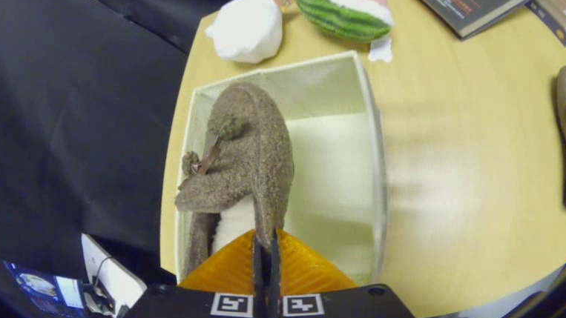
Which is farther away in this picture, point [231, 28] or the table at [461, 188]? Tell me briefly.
That's point [231, 28].
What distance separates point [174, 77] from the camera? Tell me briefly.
The camera is 847 mm from point [174, 77].
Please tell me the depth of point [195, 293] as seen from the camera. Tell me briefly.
Depth: 72 mm.
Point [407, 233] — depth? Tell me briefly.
I'd say 279 mm.
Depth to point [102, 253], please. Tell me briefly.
625 mm.
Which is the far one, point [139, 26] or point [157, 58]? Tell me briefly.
Farther: point [157, 58]
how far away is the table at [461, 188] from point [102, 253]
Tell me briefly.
Straight line: 1038 mm.
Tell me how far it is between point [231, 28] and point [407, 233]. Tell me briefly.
About 461 mm apart.
